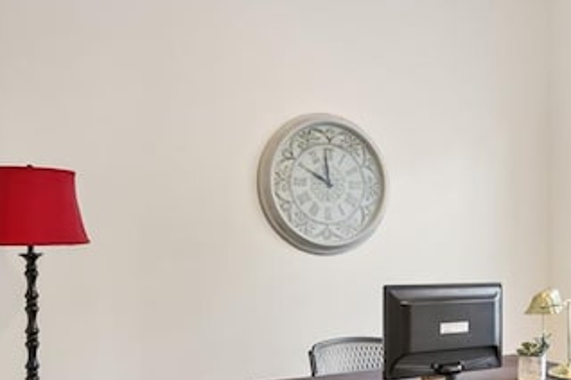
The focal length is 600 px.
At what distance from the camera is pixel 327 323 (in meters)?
3.10

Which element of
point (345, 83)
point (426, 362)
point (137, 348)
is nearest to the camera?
point (426, 362)

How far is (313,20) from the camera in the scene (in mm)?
3254

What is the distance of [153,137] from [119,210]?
1.20 feet

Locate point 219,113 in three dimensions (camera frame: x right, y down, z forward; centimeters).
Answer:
(-29, -35, 302)

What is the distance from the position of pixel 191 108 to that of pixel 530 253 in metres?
2.24

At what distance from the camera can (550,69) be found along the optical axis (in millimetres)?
3822

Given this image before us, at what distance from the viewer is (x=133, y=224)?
282cm

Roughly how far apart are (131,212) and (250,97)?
795 mm

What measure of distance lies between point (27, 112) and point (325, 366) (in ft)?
5.38

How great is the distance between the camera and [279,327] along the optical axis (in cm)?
301

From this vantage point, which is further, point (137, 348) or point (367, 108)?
point (367, 108)

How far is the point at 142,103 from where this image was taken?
2902 millimetres

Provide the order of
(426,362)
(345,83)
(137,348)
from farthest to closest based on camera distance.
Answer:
(345,83)
(137,348)
(426,362)

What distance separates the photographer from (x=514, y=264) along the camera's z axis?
359 cm

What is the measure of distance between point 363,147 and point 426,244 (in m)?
0.67

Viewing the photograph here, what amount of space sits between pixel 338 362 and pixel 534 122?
83.9 inches

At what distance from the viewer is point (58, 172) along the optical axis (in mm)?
2247

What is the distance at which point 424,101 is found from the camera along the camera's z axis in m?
3.47

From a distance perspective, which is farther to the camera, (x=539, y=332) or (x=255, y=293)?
(x=539, y=332)

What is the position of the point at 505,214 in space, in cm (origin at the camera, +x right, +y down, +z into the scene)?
(138, 15, 360)

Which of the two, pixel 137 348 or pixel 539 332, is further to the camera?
pixel 539 332

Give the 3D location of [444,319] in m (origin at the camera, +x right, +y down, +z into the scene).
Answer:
(0.56, 0.46, 2.04)
